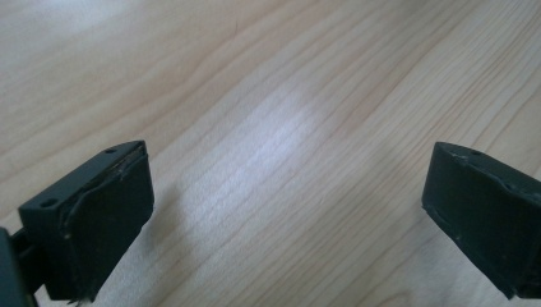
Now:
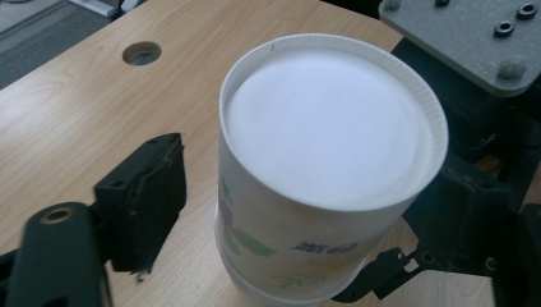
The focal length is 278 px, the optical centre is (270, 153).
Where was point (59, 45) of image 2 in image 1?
out of view
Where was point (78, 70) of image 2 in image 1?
out of view
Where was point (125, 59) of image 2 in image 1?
out of view
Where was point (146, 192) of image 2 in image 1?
on the gripper
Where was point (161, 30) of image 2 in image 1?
out of view
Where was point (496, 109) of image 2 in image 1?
moved
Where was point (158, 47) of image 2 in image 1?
out of view
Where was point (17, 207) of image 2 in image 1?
out of view
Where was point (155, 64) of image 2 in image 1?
out of view
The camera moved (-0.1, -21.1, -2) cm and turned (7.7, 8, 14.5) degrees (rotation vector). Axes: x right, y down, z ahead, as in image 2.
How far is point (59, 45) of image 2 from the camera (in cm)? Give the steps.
In image 1: out of view, so can't triangulate
Depth by eye ≈ 129.1 cm
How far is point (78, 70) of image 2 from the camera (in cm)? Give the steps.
In image 1: out of view, so can't triangulate
Depth by eye ≈ 33.5 cm
